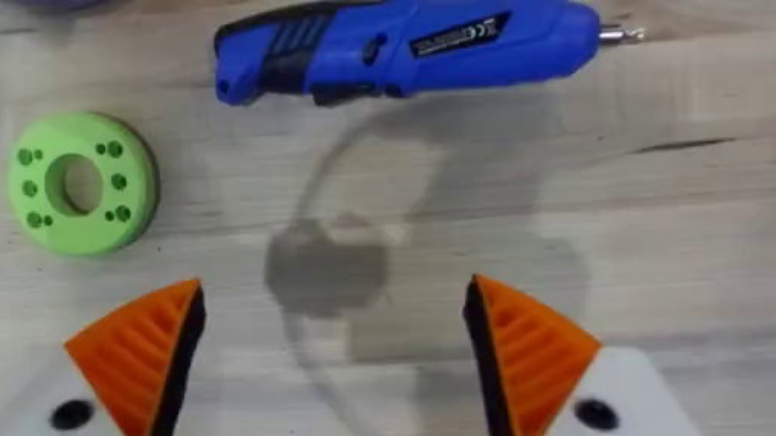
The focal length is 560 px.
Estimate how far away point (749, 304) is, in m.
0.328
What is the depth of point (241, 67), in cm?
30.4
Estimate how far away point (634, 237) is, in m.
0.329
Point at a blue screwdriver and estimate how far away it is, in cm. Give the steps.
Position in the image: (404, 48)
Edges: (215, 65), (600, 23)
Size in the image = sqrt((600 - 215)**2 + (65 - 23)**2) = 387 px
Real size ~ 20.0 cm
Depth = focal length * real size / size in the image = 560 * 20.0 / 387 = 28.9 cm
